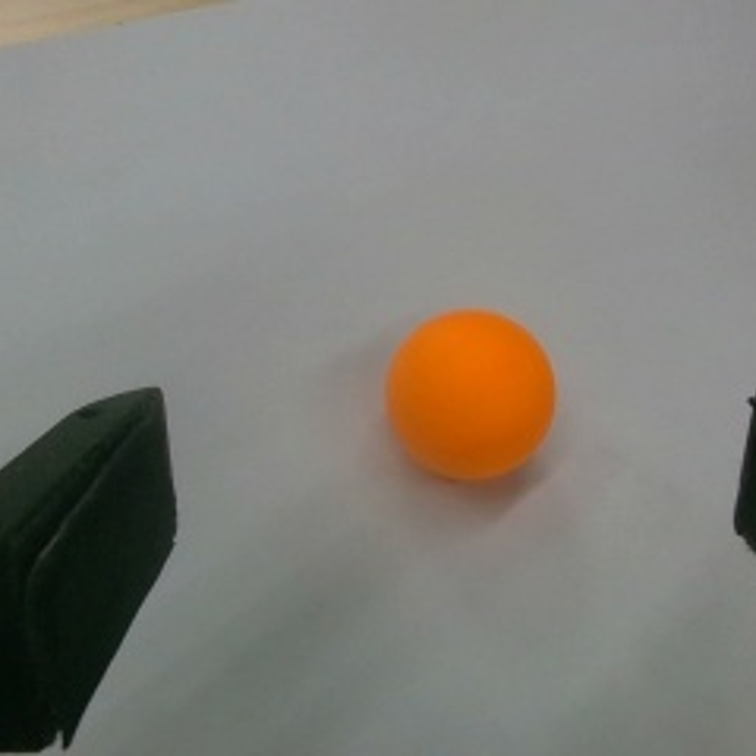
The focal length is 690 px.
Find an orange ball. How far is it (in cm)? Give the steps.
Location: (467, 373)
Endpoints: (472, 310), (472, 480)
Apparent span = 480 - 310 = 170 px
Real span ≈ 3.8 cm
Distance = focal length * real span / apparent span = 690 * 3.8 / 170 = 15.4 cm
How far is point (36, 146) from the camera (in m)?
0.216
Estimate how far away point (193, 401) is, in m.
0.172
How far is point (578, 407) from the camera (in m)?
0.190
